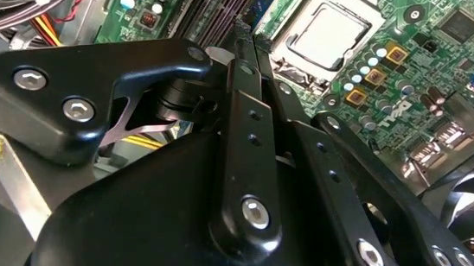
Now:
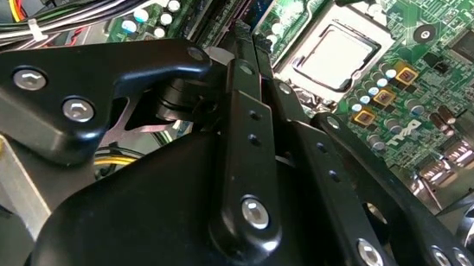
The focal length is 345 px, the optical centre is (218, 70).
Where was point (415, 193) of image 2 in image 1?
[406, 176]
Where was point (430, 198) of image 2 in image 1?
[420, 179]
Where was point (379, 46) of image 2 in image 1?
[370, 25]
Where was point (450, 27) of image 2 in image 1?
[438, 7]
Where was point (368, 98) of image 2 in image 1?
[359, 77]
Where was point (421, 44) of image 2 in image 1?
[411, 24]
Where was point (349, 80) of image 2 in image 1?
[341, 59]
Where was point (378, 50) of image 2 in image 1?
[369, 29]
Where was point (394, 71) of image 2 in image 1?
[385, 50]
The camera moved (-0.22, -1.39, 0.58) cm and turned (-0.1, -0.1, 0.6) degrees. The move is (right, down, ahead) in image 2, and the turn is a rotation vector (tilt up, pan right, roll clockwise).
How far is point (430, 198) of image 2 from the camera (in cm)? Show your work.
Match in image 1: (420, 179)
Lens distortion: small
Without the rotation = (420, 179) rotated by (0.1, 0.1, -0.6) degrees = (422, 176)
Parallax in y = 176 - 198 = -22 px
Pixels from centre = 176 - 70 = 106 px
Depth = (focal length * move down - pixels from centre * move ahead) / parallax = (345 * (-1.39) - 106 * 0.58) / (-22) = (-479.55 - 61.48) / (-22) = -541.03 / (-22) = 24.6 cm
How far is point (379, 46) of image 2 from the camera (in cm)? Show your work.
Match in image 1: (370, 25)
Lens distortion: small
Without the rotation = (370, 25) rotated by (0.1, 0.1, -0.6) degrees = (370, 23)
Parallax in y = 23 - 46 = -23 px
Pixels from centre = 23 - 70 = -47 px
Depth = (focal length * move down - pixels from centre * move ahead) / parallax = (345 * (-1.39) - (-47) * 0.58) / (-23) = (-479.55 - (-27.26)) / (-23) = -452.29 / (-23) = 19.7 cm
